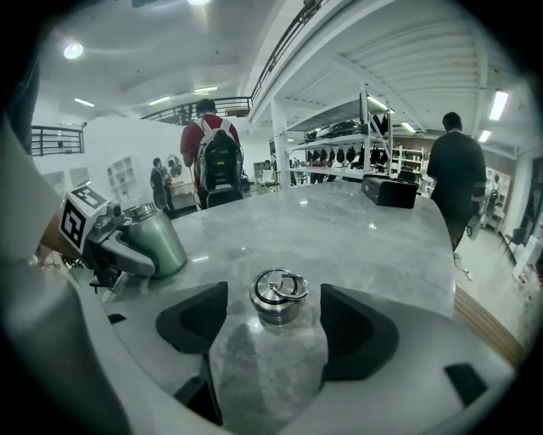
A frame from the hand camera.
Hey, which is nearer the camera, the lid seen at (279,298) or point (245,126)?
the lid seen at (279,298)
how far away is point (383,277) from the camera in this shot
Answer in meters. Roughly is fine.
about 0.13 meters
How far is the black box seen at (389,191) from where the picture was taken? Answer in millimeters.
about 318 millimeters
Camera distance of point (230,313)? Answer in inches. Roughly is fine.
about 5 inches
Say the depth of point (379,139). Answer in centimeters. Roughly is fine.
about 104 centimeters
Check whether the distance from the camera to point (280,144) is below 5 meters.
yes
